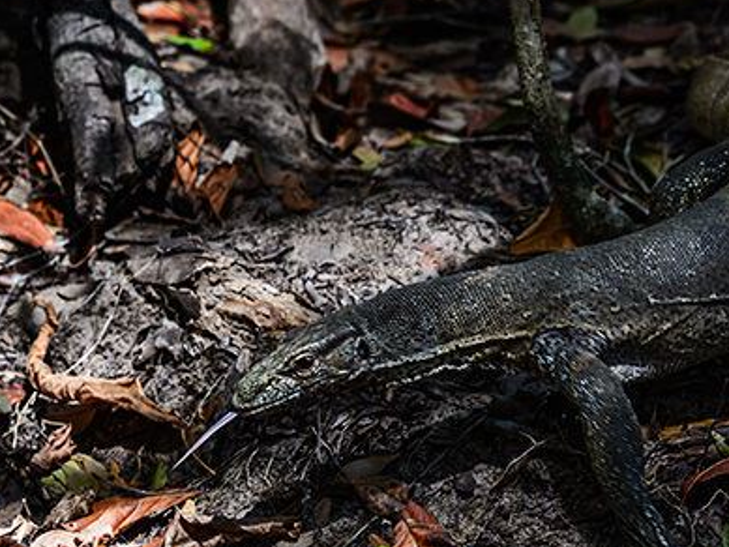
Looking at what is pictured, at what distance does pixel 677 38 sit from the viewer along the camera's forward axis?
5641mm

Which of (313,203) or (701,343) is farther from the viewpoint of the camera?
(313,203)

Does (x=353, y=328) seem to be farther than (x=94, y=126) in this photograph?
No

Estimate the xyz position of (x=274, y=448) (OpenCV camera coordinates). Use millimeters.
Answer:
(-272, 542, 4074)

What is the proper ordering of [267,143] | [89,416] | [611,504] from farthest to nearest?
[267,143]
[89,416]
[611,504]

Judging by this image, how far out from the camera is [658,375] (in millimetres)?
3904

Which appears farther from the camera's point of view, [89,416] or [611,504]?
[89,416]

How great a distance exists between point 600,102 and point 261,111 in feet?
4.53

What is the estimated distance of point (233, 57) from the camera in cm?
552

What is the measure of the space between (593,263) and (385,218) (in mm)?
994

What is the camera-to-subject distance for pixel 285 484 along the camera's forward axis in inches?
157

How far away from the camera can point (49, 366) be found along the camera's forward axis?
448cm

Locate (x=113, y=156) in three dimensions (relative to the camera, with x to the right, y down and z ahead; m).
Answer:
(-0.90, -0.43, 4.75)

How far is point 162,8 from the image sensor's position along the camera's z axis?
19.4 feet

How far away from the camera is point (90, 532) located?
400 cm

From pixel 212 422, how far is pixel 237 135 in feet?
4.44

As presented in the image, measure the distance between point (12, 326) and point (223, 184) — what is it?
2.91 feet

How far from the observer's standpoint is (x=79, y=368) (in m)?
4.44

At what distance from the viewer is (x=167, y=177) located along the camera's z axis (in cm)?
482

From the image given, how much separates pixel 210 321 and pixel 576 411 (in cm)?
127

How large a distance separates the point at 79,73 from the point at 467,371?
190 centimetres

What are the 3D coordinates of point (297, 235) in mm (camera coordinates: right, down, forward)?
(-235, -139, 4626)

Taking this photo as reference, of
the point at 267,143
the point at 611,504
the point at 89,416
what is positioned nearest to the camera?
the point at 611,504
